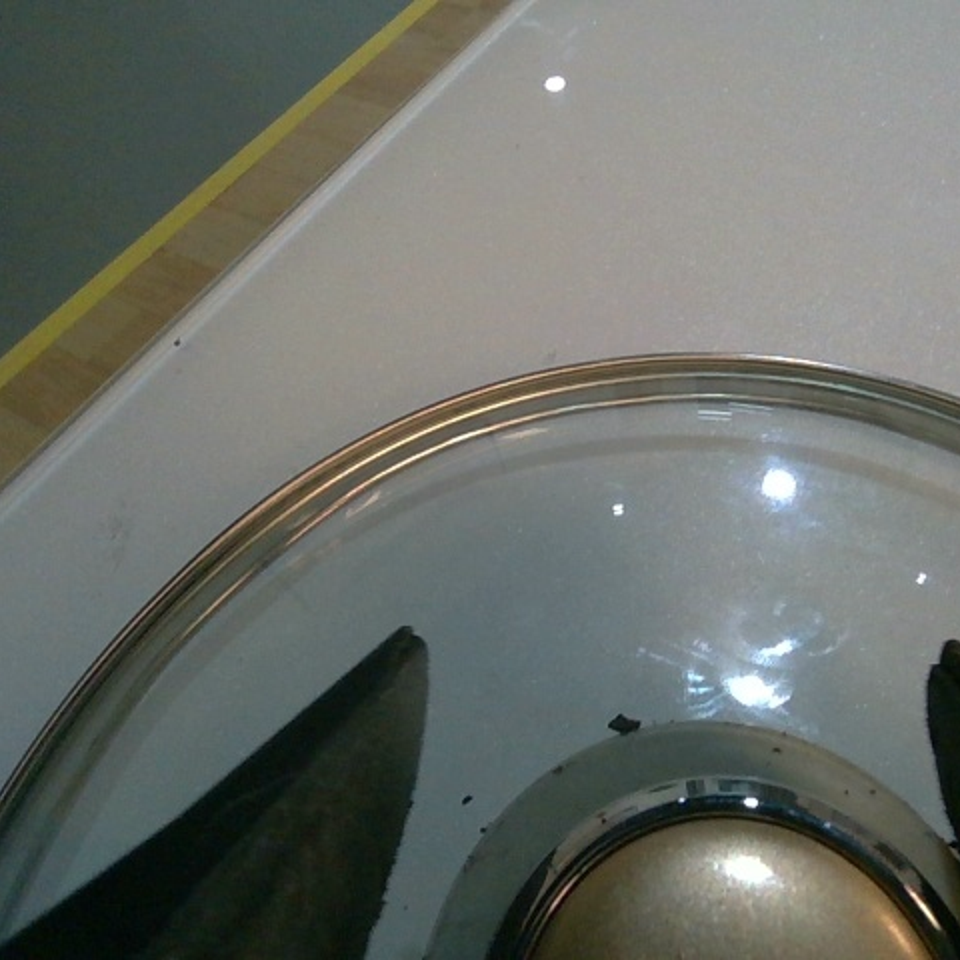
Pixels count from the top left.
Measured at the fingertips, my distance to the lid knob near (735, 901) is 3.6 cm.
